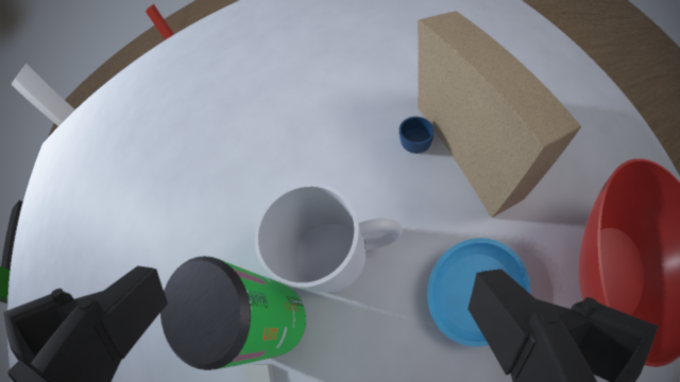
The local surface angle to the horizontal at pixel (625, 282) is 0°.
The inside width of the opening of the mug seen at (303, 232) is 2.8 inches.
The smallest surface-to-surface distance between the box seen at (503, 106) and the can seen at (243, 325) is 7.6 inches.
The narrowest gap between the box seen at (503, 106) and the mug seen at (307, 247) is 3.5 inches.
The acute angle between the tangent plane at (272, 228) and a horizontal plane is 89°.
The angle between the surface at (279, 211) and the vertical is 1°.
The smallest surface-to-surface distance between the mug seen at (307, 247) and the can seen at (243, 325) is 0.3 inches.
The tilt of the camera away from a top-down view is 28°.
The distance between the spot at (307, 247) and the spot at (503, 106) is 8.1 inches.
